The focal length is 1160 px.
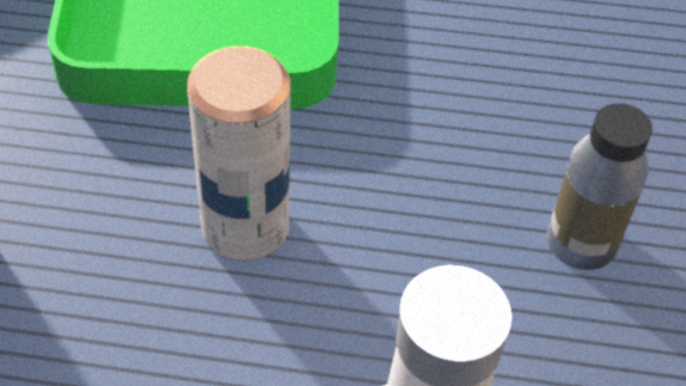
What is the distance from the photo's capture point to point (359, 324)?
666 mm

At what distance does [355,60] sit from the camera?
79.1 centimetres

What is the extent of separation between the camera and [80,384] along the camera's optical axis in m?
0.635

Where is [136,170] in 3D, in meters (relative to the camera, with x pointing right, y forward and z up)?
(-0.130, 0.727, 0.014)

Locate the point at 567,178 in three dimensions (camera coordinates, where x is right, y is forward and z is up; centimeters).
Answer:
(12.5, 65.7, 0.8)

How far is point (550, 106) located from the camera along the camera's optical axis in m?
0.772

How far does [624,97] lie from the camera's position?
77.9 cm

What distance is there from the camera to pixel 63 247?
689 millimetres

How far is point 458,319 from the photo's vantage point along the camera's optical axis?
320 mm

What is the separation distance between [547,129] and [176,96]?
24.2 centimetres

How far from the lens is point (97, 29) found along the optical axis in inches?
31.32

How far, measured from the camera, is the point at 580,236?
671mm

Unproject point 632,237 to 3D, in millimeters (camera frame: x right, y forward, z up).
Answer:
(174, 711, -26)
